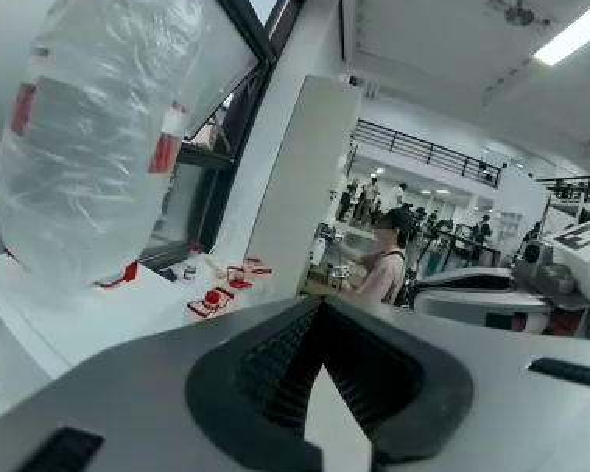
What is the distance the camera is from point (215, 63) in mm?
1111

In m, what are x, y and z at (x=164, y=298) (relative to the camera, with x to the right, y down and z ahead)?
(-0.237, 0.120, 0.418)

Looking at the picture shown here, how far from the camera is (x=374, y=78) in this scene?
2.412 meters

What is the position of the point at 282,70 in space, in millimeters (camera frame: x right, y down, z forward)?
(-122, -1173, 1425)

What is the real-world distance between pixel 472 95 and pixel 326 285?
3.123 metres

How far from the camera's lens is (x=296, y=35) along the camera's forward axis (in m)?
1.359

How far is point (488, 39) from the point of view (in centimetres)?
119.8

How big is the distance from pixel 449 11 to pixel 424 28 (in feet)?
1.213

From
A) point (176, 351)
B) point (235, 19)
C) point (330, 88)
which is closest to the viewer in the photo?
point (176, 351)

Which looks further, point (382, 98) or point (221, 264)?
point (382, 98)

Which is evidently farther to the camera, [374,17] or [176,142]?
[374,17]

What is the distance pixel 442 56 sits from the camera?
175.2 centimetres

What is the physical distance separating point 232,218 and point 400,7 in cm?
233.8

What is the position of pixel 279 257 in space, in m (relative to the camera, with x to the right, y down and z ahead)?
(-0.106, 0.150, 1.640)

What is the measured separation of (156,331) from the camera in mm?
364

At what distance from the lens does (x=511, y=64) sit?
1.327 m

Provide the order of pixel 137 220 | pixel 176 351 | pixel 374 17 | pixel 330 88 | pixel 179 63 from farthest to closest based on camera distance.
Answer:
pixel 374 17 > pixel 330 88 > pixel 137 220 > pixel 179 63 > pixel 176 351

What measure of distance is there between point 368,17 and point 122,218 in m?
2.681

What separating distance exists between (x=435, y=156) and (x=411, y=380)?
5092 millimetres

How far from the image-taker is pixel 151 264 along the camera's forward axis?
4.016ft

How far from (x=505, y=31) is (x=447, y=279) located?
247.9 cm

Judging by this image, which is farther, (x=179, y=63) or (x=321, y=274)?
(x=321, y=274)

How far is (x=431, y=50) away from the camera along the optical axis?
1738 mm
